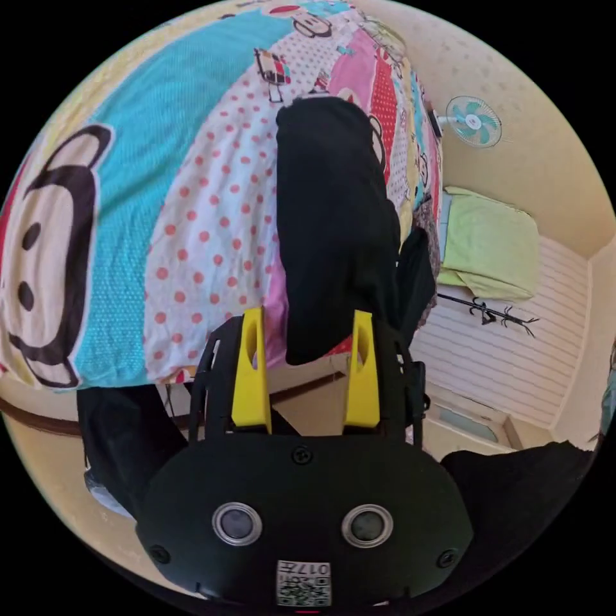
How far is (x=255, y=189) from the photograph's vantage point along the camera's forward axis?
0.123m

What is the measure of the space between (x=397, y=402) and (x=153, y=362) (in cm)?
15.4

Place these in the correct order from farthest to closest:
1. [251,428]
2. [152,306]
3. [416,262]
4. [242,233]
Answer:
[416,262]
[242,233]
[152,306]
[251,428]

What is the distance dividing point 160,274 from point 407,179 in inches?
22.00

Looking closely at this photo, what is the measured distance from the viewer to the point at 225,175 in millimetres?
103

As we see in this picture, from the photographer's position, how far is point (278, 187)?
0.444 feet

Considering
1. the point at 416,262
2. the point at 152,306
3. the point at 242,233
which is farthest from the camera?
the point at 416,262

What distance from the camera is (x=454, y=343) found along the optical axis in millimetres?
1672

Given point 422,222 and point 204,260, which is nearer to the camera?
point 204,260

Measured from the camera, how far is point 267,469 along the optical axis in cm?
4.1

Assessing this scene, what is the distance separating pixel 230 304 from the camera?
0.132 metres

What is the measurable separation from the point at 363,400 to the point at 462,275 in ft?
6.401

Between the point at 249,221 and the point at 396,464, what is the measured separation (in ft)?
0.549

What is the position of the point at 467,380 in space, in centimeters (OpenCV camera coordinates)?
(180.0, 77.2, 153.5)

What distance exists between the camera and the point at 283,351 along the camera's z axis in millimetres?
191

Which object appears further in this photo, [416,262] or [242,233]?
[416,262]

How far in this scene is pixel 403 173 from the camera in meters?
0.340

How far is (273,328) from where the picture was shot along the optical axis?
0.558 ft

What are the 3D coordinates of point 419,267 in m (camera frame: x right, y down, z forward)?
(0.301, -0.129, 0.440)

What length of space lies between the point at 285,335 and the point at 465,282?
75.78 inches

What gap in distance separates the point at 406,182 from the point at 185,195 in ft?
1.661

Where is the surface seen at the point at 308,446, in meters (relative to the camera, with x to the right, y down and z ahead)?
(-0.001, 0.042, 0.048)

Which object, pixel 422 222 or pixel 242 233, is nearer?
pixel 242 233
